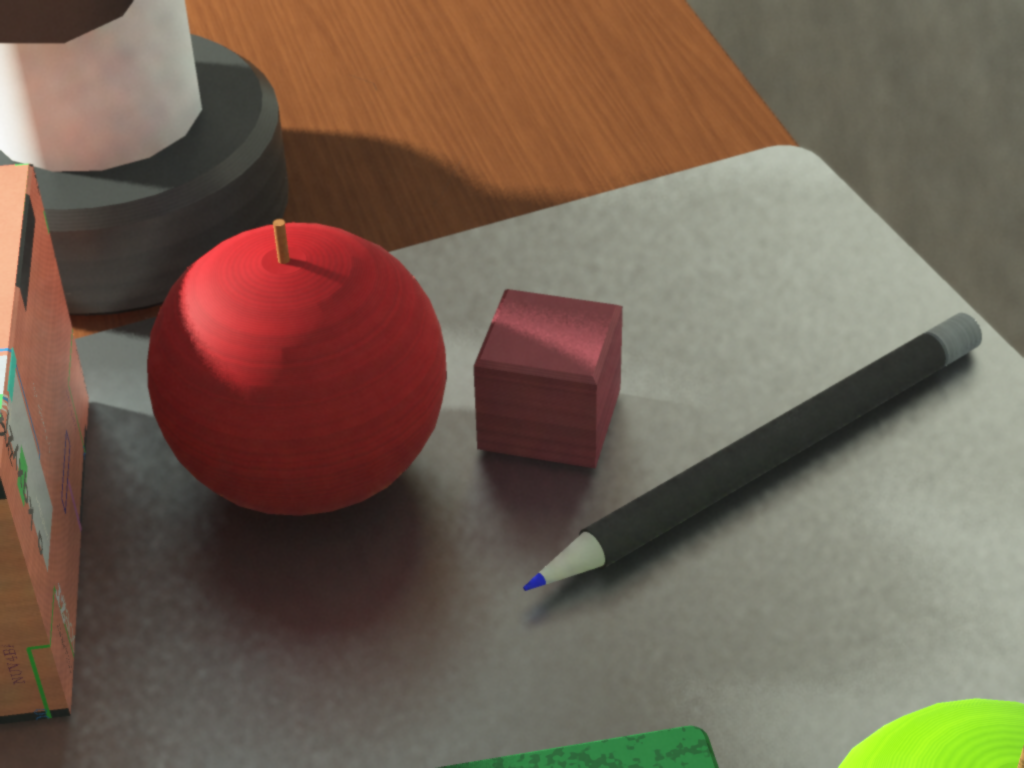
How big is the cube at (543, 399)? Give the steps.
Real size ≈ 3.9 cm
Endpoints: (535, 458), (558, 296)
Apparent size = sqrt((558 - 535)^2 + (458 - 296)^2) = 164 px
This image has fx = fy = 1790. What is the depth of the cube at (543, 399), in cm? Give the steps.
Distance from the camera = focal length * real size / apparent size = 1790 * 3.9 / 164 = 42.6 cm
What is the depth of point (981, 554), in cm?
40.6
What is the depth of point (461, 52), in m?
0.58
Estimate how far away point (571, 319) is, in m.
0.42
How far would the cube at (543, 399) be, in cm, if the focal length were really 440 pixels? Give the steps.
Distance from the camera = focal length * real size / apparent size = 440 * 3.9 / 164 = 10.5 cm
